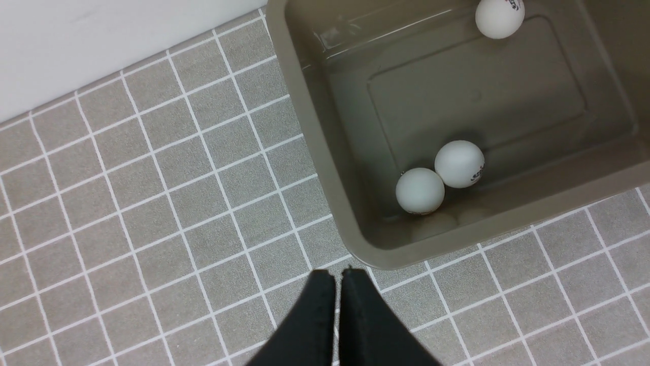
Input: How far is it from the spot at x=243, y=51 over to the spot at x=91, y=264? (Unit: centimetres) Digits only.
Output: 24.0
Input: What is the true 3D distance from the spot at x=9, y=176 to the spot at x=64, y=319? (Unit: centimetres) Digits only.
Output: 14.5
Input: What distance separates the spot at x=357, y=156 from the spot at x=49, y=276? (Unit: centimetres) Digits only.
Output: 30.2
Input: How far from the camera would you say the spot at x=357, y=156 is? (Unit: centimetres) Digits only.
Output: 41.2
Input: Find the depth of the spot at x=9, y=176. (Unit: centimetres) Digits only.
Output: 43.4
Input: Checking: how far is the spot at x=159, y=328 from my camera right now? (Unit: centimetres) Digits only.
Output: 40.7
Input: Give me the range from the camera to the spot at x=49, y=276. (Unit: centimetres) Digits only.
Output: 42.0
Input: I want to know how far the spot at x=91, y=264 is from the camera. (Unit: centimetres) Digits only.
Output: 41.9
